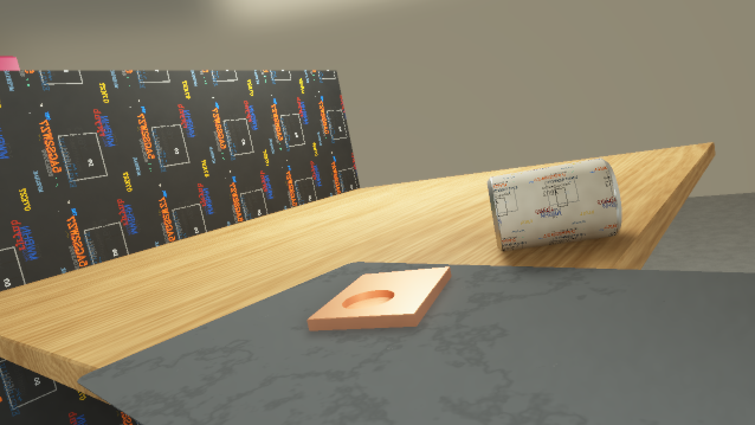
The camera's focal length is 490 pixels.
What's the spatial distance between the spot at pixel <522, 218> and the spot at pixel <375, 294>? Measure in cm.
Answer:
15 cm
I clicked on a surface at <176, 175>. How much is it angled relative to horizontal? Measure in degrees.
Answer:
90°
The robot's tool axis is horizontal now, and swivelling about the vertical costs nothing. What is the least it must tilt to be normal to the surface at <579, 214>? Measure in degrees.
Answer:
9°
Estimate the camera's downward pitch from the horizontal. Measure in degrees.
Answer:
7°
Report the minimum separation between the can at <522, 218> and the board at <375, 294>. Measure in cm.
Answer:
6 cm
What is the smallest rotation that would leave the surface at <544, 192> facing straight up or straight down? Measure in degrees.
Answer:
60°
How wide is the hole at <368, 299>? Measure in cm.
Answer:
4 cm
